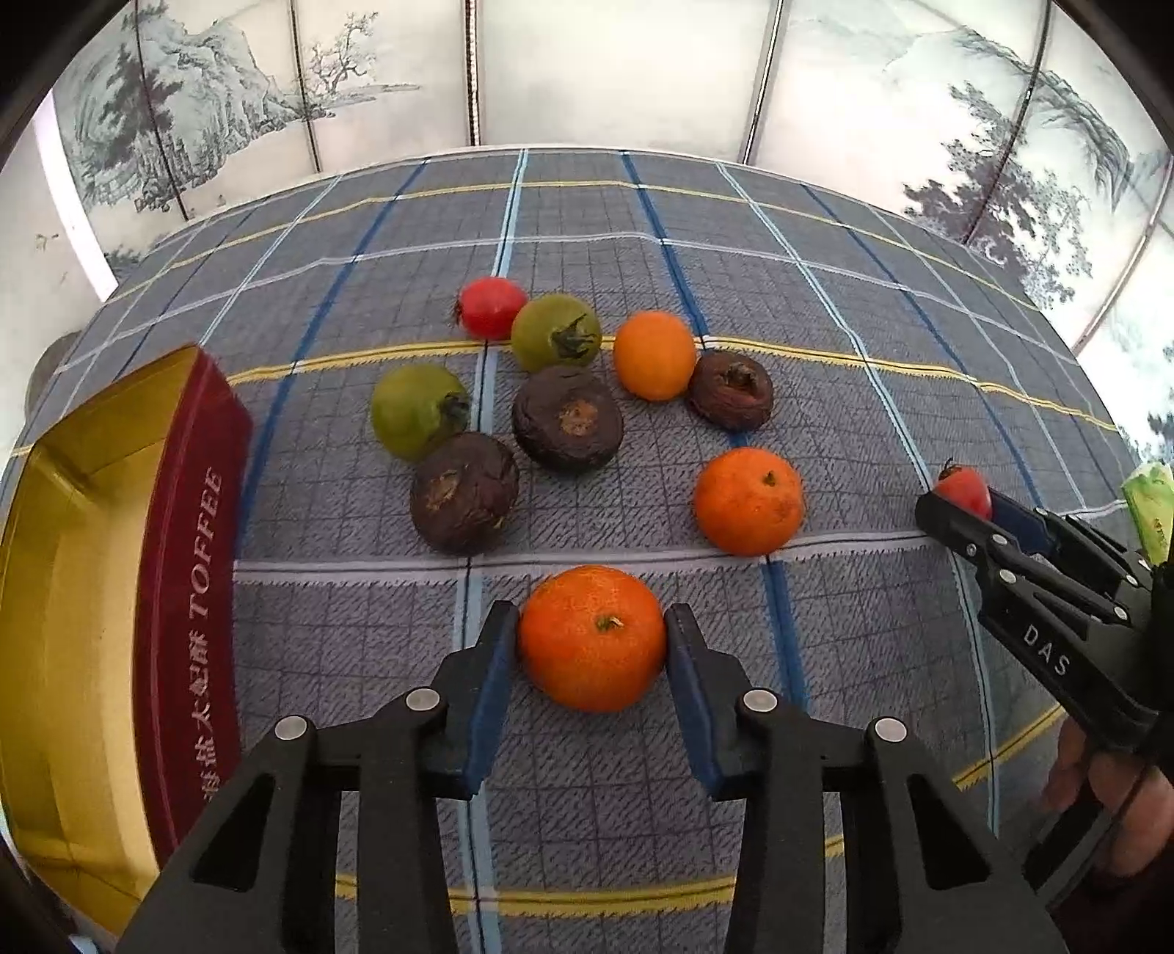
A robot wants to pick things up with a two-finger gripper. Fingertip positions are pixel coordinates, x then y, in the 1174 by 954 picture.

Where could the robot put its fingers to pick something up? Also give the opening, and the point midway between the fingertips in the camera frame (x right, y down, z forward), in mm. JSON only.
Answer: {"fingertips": [[672, 465], [807, 566]], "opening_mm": 60, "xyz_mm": [53, 7, 150]}

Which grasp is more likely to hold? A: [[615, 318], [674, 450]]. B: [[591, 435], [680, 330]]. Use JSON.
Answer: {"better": "A", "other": "blocked"}

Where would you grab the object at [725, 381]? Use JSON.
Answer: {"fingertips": [[679, 430], [701, 346]]}

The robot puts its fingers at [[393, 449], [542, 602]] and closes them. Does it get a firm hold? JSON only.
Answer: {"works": true}

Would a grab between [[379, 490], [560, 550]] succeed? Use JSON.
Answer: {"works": true}

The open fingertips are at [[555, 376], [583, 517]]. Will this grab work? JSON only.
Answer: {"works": true}

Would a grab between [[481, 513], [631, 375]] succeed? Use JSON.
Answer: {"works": false, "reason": "blocked"}

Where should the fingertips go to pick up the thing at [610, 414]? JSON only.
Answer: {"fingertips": [[485, 436], [651, 440]]}

